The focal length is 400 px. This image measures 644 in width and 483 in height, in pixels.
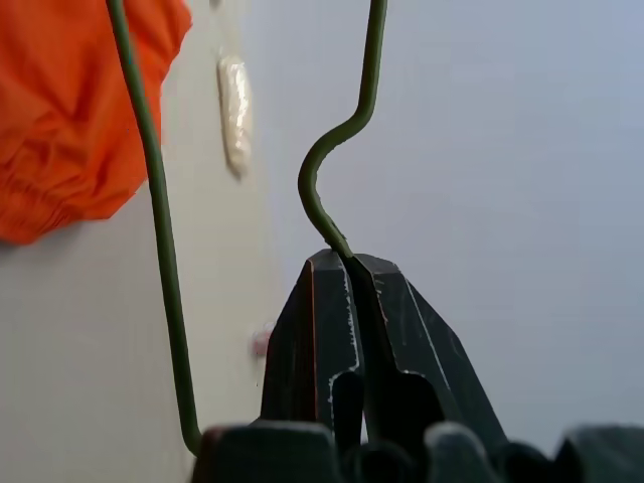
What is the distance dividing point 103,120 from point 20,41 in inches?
1.83

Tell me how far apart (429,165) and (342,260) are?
599mm

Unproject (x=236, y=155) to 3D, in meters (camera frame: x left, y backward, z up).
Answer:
(0.101, -0.500, 0.107)

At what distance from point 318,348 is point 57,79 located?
0.696 feet

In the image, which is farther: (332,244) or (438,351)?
(332,244)

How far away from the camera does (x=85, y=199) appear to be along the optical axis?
0.20 metres

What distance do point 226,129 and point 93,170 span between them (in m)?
0.30

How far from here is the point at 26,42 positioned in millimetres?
188

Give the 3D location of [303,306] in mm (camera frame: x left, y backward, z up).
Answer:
(2, -70, -12)

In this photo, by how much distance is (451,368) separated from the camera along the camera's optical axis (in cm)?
6.1

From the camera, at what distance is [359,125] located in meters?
0.09

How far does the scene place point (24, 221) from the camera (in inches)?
7.14

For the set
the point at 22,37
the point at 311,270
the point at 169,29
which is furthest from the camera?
the point at 169,29

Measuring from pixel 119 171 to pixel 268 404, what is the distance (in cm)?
20.5

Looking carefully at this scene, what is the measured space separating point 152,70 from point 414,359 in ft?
1.08

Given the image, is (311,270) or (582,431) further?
(311,270)

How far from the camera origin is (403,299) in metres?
0.07

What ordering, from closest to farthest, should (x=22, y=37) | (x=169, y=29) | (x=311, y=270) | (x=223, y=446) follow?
(x=223, y=446) < (x=311, y=270) < (x=22, y=37) < (x=169, y=29)

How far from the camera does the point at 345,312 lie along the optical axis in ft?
0.22

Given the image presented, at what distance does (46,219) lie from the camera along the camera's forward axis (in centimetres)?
19.1

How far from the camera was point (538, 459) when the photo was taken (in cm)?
5.2

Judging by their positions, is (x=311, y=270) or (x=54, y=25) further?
(x=54, y=25)

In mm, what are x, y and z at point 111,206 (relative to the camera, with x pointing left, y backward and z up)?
(116, -223, 19)
